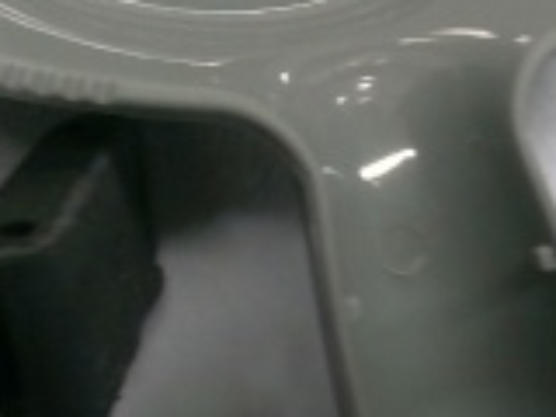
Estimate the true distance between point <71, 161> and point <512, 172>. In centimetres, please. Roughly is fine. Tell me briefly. Roughly 5 centimeters.
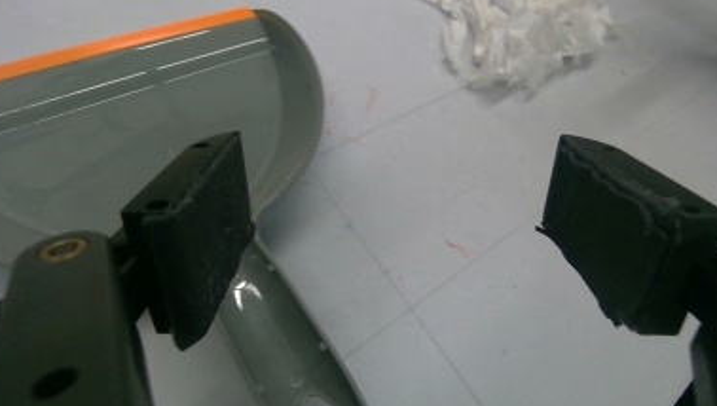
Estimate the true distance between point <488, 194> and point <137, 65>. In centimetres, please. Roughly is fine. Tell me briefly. Roughly 20 centimeters.
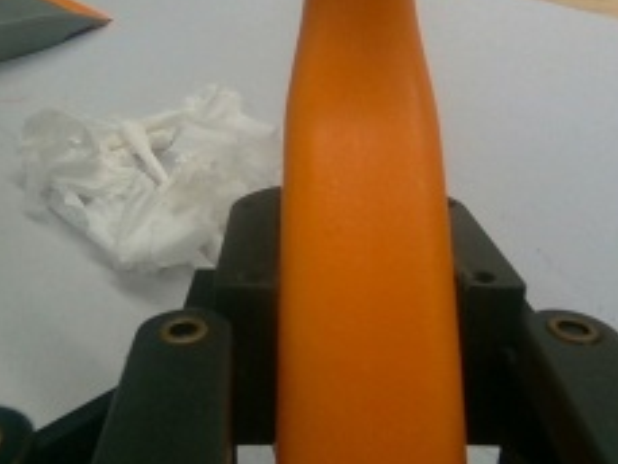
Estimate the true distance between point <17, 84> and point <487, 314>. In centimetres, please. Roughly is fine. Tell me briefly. Roughly 35 centimeters.
